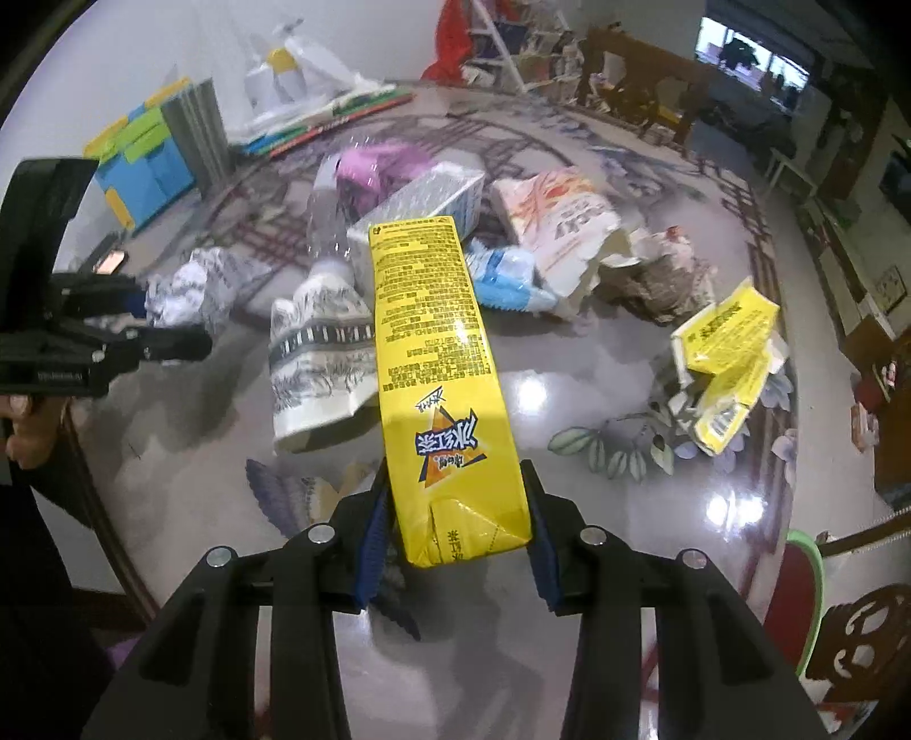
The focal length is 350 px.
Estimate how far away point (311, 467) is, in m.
0.17
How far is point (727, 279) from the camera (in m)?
0.25
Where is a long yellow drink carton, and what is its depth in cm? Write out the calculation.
Location: (433, 365)
Edge pixels: (379, 401), (498, 378)
Apparent span = √((498 − 379)² + (401 − 378)²) = 121 px
Real span ≈ 3.7 cm
Distance = focal length × real span ÷ apparent span = 350 × 3.7 ÷ 121 = 10.7 cm
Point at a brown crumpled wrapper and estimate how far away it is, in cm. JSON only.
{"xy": [655, 279], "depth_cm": 18.0}
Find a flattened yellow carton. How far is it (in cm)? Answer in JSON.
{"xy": [723, 365], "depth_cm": 15.3}
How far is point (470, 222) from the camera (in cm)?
24.3
